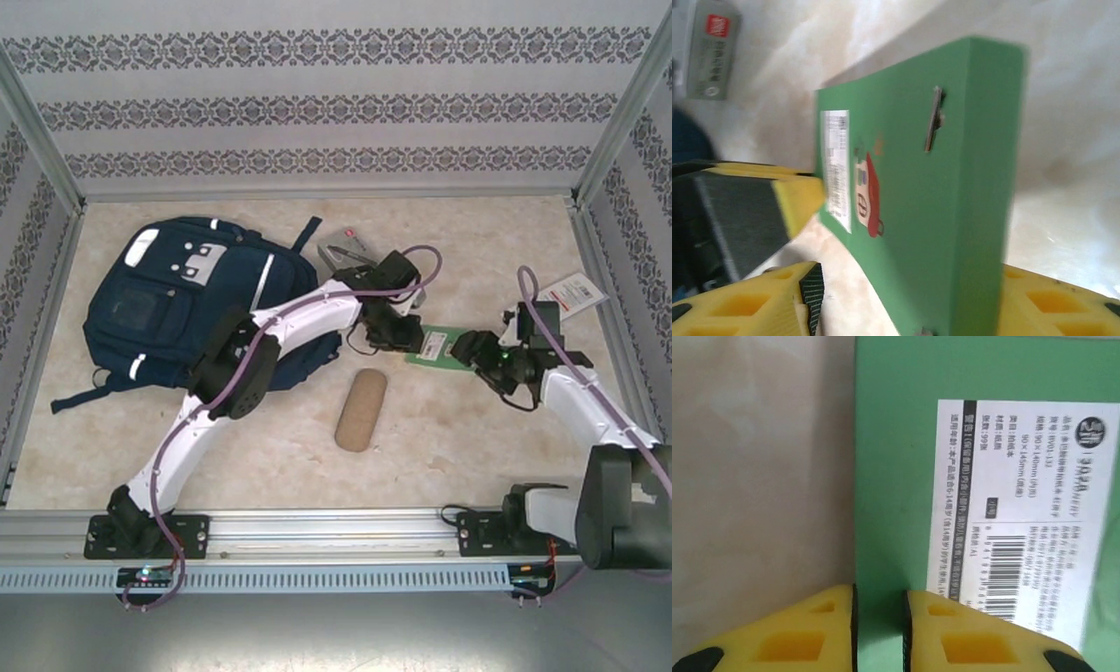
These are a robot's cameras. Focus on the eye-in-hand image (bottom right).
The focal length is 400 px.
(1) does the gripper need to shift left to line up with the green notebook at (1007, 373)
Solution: nope
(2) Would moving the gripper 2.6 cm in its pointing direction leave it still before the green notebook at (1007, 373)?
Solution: nope
